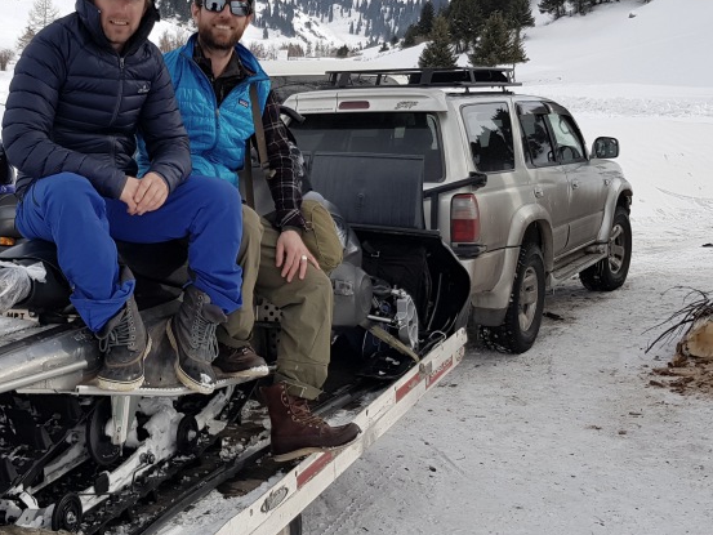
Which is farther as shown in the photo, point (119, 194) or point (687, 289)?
point (687, 289)

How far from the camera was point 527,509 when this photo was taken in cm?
436

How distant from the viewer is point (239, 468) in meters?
3.33

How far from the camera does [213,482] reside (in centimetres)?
315

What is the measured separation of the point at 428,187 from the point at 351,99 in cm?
86

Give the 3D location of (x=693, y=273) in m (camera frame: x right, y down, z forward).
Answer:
(3.35, 0.06, 9.32)

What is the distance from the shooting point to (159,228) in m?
2.96

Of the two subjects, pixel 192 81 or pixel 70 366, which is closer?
pixel 70 366

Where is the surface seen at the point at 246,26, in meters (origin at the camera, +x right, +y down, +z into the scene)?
(-0.49, -1.07, 3.78)

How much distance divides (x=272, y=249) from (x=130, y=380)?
3.87 feet

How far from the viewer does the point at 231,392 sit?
3.68 metres

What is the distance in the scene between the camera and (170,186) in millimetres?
2855

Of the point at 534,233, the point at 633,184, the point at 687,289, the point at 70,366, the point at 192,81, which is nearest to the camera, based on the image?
the point at 70,366

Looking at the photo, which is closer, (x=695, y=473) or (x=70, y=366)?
(x=70, y=366)

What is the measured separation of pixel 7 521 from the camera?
7.97ft

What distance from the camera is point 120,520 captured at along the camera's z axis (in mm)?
2822

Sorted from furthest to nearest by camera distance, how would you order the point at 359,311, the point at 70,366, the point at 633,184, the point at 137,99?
1. the point at 633,184
2. the point at 359,311
3. the point at 137,99
4. the point at 70,366

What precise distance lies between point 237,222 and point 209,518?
991mm

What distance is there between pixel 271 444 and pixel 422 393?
1.13 m

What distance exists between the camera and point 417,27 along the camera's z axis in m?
64.3

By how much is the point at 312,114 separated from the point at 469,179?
1.24 m

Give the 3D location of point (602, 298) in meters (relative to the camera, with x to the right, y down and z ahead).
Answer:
(2.31, 0.29, 8.69)

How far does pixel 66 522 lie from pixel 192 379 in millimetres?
635
